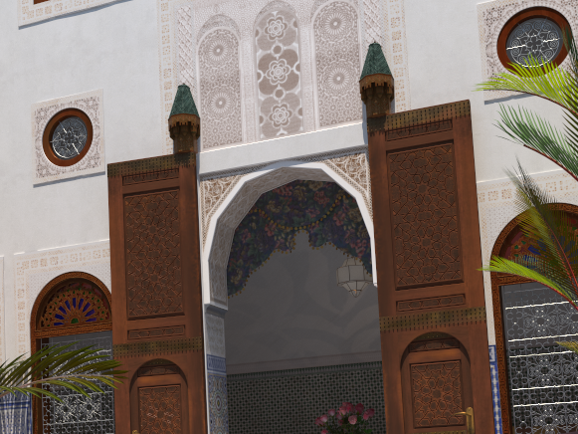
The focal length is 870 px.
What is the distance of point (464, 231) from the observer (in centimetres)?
471

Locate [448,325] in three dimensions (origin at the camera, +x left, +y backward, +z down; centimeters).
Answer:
(-85, -461, 57)

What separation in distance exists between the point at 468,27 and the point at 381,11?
52 cm

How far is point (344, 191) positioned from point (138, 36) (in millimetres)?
1684

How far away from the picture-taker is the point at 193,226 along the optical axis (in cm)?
529

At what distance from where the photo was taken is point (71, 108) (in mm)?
5890

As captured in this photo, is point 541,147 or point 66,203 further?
point 66,203

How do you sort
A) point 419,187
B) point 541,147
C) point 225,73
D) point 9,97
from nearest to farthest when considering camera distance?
point 541,147 < point 419,187 < point 225,73 < point 9,97

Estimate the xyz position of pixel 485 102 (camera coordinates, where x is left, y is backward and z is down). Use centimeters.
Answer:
(-107, -491, -61)

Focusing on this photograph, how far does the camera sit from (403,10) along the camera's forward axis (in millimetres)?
5210

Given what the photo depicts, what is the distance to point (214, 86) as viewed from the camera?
5536 millimetres

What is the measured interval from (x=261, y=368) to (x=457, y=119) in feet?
11.0

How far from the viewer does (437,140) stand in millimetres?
4882

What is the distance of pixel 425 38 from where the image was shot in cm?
513

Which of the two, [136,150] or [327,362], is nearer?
[136,150]

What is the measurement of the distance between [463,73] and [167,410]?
255 centimetres

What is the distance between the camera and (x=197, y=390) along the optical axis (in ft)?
16.5

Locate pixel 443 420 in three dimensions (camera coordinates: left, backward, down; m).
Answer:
(-0.82, -4.51, 1.07)

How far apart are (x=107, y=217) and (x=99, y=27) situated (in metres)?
1.26

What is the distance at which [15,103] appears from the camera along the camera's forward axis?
239 inches

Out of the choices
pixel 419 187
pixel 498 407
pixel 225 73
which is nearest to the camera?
pixel 498 407

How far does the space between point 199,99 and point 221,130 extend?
27 cm

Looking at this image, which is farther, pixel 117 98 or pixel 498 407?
pixel 117 98
